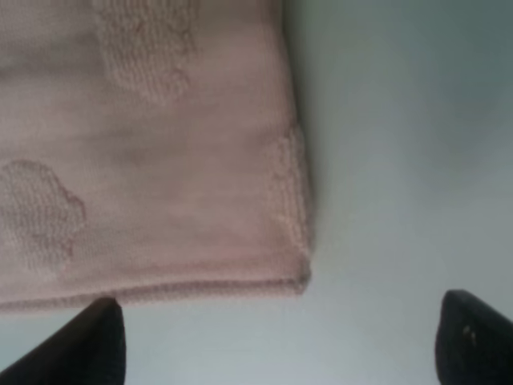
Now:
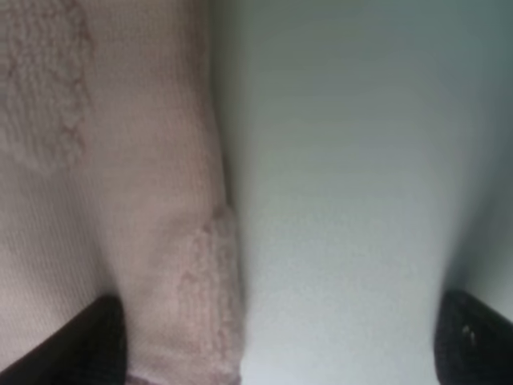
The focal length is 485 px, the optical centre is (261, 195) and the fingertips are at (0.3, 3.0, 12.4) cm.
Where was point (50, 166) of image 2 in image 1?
[165, 98]
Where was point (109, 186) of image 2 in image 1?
[210, 110]
